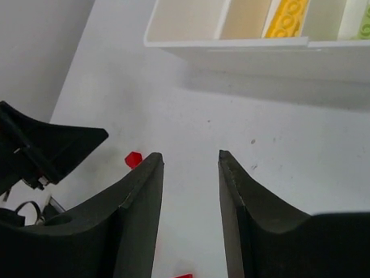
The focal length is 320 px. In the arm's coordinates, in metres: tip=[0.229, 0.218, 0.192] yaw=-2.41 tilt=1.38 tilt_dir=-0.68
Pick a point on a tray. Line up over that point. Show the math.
Tray: pixel (280, 54)
Spot straight below the gripper: (330, 206)
Error right in the picture ≈ 0.010 m (measured parallel to the ground, though from here the point appears left of the landing spot)
Error up in the picture ≈ 0.105 m
Picture right, in the arm's axes = (cos(yaw), sin(yaw)) = (cos(-2.41), sin(-2.41)) = (-0.744, -0.668)
Picture up, in the arm's axes = (-sin(yaw), cos(yaw)) = (0.668, -0.744)
Move = error right × picture right + error up × picture up = 0.010 × (-0.744, -0.668) + 0.105 × (0.668, -0.744) = (0.063, -0.085) m
Target = tip + move = (0.229, 0.218) + (0.063, -0.085) = (0.292, 0.133) m
Distance to move = √(0.063² + (-0.085)²) = 0.106 m
Lined up before the move (within 0.02 m)? 0.106 ≥ 0.02, so no
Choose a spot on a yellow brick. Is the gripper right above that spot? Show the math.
Yellow brick: pixel (290, 0)
Spot straight below the gripper: (330, 206)
Error right in the picture ≈ 0.007 m (measured parallel to the ground, though from here the point appears left of the landing spot)
Error up in the picture ≈ 0.206 m
Picture right, in the arm's axes = (cos(yaw), sin(yaw)) = (cos(-2.41), sin(-2.41)) = (-0.744, -0.668)
Picture up, in the arm's axes = (-sin(yaw), cos(yaw)) = (0.668, -0.744)
Move = error right × picture right + error up × picture up = 0.007 × (-0.744, -0.668) + 0.206 × (0.668, -0.744) = (0.132, -0.158) m
Target = tip + move = (0.229, 0.218) + (0.132, -0.158) = (0.361, 0.060) m
Distance to move = √(0.132² + (-0.158)²) = 0.206 m
Lined up (within 0.02 m)? 0.206 ≥ 0.02, so no
